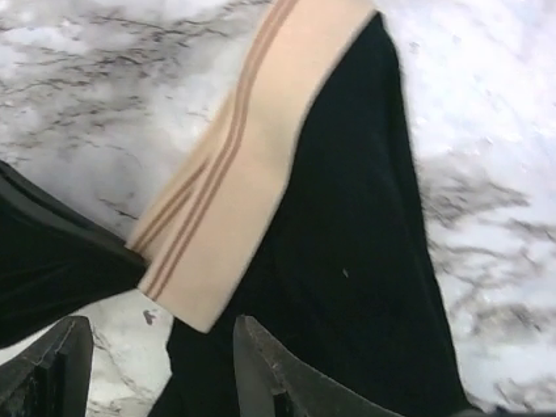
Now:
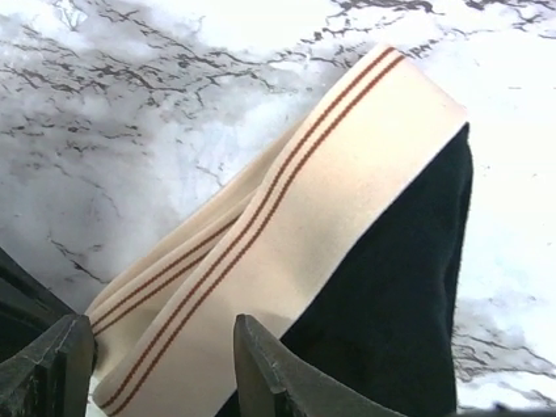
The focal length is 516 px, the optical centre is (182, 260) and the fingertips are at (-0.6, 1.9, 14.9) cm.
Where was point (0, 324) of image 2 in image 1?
[65, 249]
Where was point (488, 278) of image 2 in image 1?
[442, 134]
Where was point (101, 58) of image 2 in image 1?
[99, 53]
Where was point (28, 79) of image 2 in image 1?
[53, 85]
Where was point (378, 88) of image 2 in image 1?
[293, 9]
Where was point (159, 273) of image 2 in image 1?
[174, 197]
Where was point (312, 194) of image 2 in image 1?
[266, 103]
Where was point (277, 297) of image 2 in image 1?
[263, 187]
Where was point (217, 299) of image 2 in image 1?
[216, 203]
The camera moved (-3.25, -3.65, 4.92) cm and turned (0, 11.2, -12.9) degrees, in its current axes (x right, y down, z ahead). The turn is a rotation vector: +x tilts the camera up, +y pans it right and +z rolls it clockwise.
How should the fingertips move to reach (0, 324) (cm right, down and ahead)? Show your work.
Match in image 1: (65, 249)
Lens distortion: small
Without the rotation = (65, 249) rotated by (0, -11.2, 12.9) degrees = (-41, 209)
Parallax in y = 209 − 324 = -115 px
Pixels from centre = 209 − 260 = -51 px
Depth = (focal length × move down − pixels from centre × move ahead) / parallax = (516 × (-3.65) − (-51) × 4.92) / (-115) = (-1883.4 − (-250.92)) / (-115) = -1632.48 / (-115) = 14.2 cm
Right of the camera = (x − centre x) × depth / focal length = (0 − 182) × 14.2 / 516 = -5.0 cm
Down from the camera = (y − centre y) × depth / focal length = (324 − 260) × 14.2 / 516 = 1.8 cm
From the fingertips = (right, down, depth) − fingertips = (-5.0, 1.8, 14.2) − (-0.6, 1.9, 14.9) = (-4.4, -0.1, -0.7) cm
Between the fingers? maybe
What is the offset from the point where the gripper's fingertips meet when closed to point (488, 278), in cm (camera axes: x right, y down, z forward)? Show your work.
Match in image 1: (442, 134)
Lens distortion: small
Without the rotation = (442, 134) rotated by (0, -11.2, 12.9) degrees = (345, 189)
Parallax in x = 345 − 488 = -143 px
Pixels from centre = 345 − 182 = 163 px
Depth = (focal length × move right − pixels from centre × move ahead) / parallax = (516 × (-3.25) − 163 × 4.92) / (-143) = (-1677 − 801.96) / (-143) = -2478.96 / (-143) = 17.3 cm
Right of the camera = (x − centre x) × depth / focal length = (488 − 182) × 17.3 / 516 = 10.3 cm
Down from the camera = (y − centre y) × depth / focal length = (278 − 260) × 17.3 / 516 = 0.6 cm
From the fingertips = (right, down, depth) − fingertips = (10.3, 0.6, 17.3) − (-0.6, 1.9, 14.9) = (10.9, -1.3, 2.4) cm
Between the fingers? no
